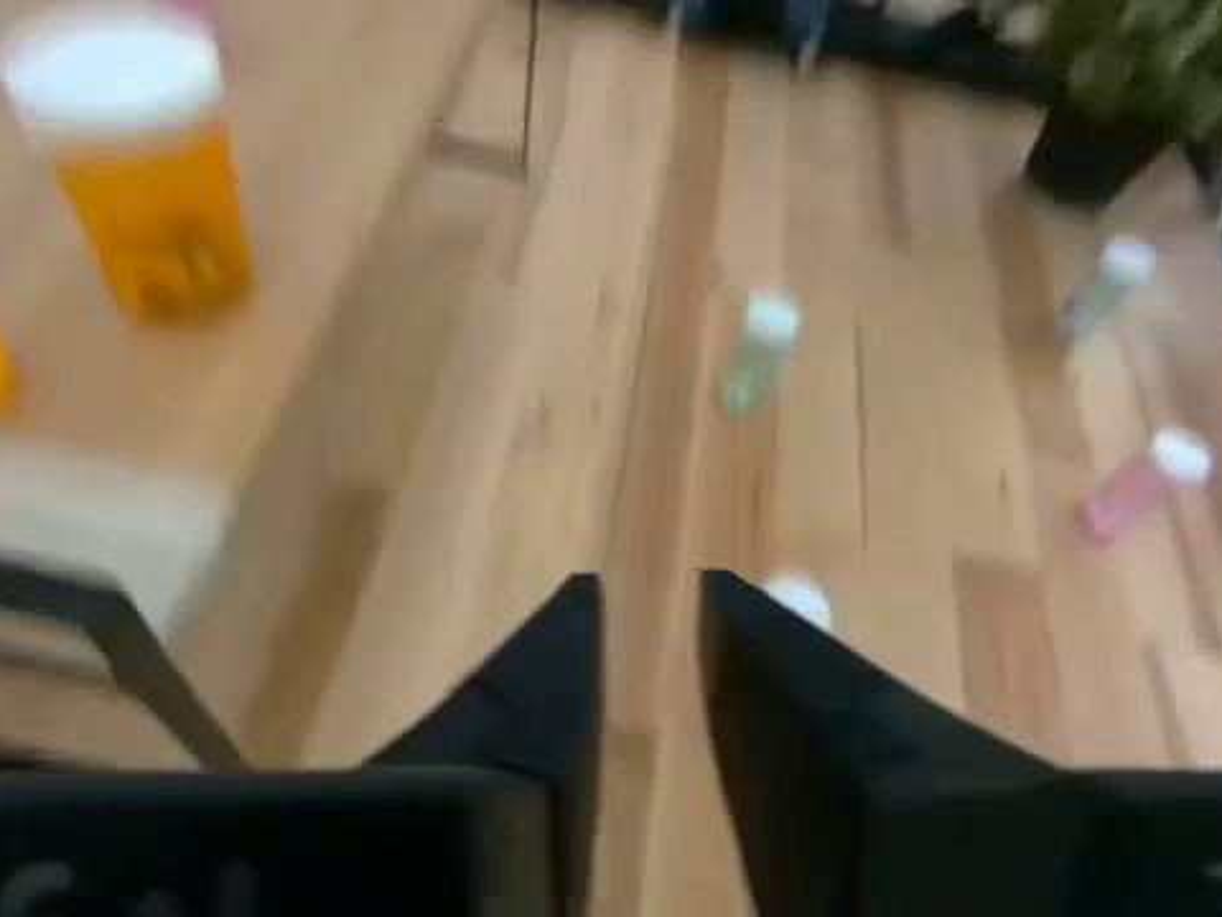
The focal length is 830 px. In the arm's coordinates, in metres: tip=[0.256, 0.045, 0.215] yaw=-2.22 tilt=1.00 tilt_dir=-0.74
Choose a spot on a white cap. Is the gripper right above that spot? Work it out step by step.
White cap: pixel (110, 67)
Spot straight below the gripper: (516, 908)
Error right in the image ≈ -0.115 m
Error up in the image ≈ 0.134 m
Image right, in the arm's axes = (cos(yaw), sin(yaw)) = (cos(-2.22), sin(-2.22)) = (-0.605, -0.797)
Image up, in the arm's axes = (-sin(yaw), cos(yaw)) = (0.797, -0.605)
Move = error right * image right + error up * image up = -0.115 * (-0.605, -0.797) + 0.134 * (0.797, -0.605) = (0.176, 0.011) m
Target = tip + move = (0.256, 0.045) + (0.176, 0.011) = (0.432, 0.056) m
Length of the move = sqrt(0.176^2 + 0.011^2) = 0.176 m
Lined up (within 0.02 m)? 0.176 >= 0.02, so no
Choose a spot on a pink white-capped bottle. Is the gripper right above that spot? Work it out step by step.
Pink white-capped bottle: pixel (1172, 467)
Spot straight below the gripper: (516, 908)
Error right in the image ≈ 0.287 m
Error up in the image ≈ 0.174 m
Image right, in the arm's axes = (cos(yaw), sin(yaw)) = (cos(-2.22), sin(-2.22)) = (-0.605, -0.797)
Image up, in the arm's axes = (-sin(yaw), cos(yaw)) = (0.797, -0.605)
Move = error right * image right + error up * image up = 0.287 * (-0.605, -0.797) + 0.174 * (0.797, -0.605) = (-0.035, -0.334) m
Target = tip + move = (0.256, 0.045) + (-0.035, -0.334) = (0.221, -0.289) m
Length of the move = sqrt((-0.035)^2 + (-0.334)^2) = 0.336 m
Lined up (within 0.02 m)? 0.336 >= 0.02, so no
